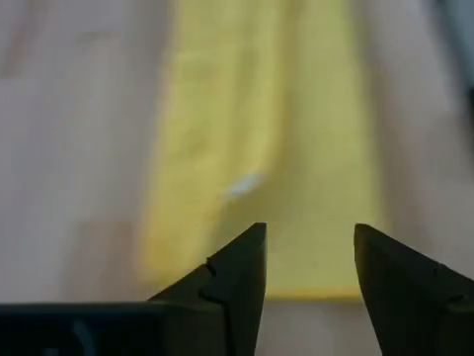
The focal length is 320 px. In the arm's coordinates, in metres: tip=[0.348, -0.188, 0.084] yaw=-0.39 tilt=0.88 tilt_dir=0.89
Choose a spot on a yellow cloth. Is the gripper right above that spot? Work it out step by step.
Yellow cloth: at (259, 148)
Where the gripper would land: (257, 278)
Offset right in the image ≈ -0.003 m
Offset up in the image ≈ 0.079 m
Image right, in the arm's axes = (cos(yaw), sin(yaw)) = (cos(-0.39), sin(-0.39)) = (0.925, -0.380)
Image up, in the arm's axes = (-sin(yaw), cos(yaw)) = (0.380, 0.925)
Move = offset right × image right + offset up × image up = -0.003 × (0.925, -0.380) + 0.079 × (0.380, 0.925) = (0.027, 0.074) m
Goal = tip + move = (0.348, -0.188) + (0.027, 0.074) = (0.375, -0.114) m
Length of the move = √(0.027² + 0.074²) = 0.079 m
Lined up (within 0.02 m)? 0.079 ≥ 0.02, so no
